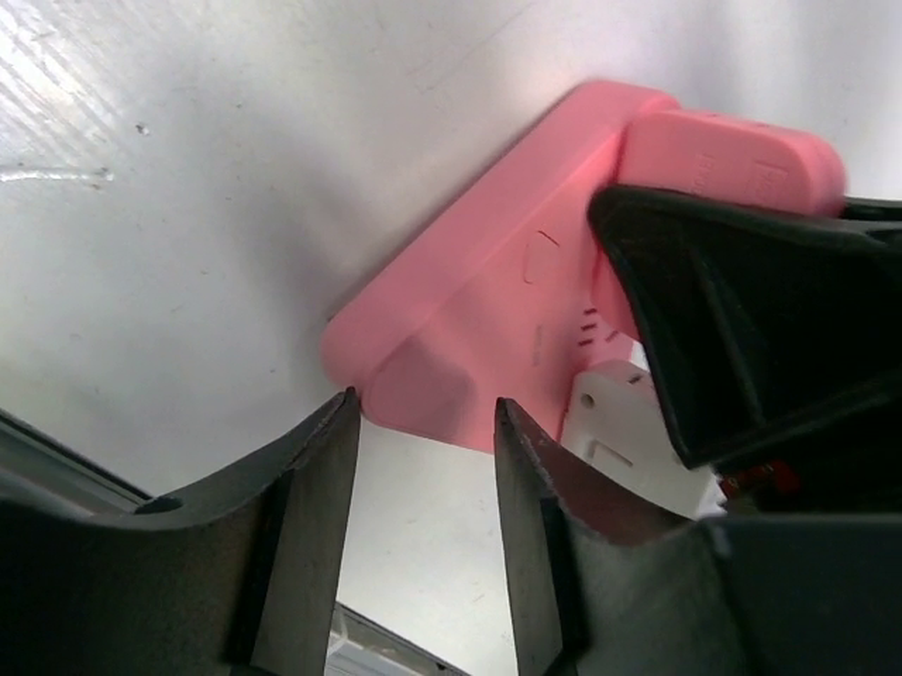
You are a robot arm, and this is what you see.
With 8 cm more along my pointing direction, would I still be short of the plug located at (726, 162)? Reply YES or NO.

NO

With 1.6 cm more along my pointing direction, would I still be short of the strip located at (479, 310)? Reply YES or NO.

YES

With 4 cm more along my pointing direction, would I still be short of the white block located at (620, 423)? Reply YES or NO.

NO

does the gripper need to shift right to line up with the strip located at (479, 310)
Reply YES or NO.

YES

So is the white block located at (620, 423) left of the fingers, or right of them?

right

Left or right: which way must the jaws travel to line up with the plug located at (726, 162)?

right

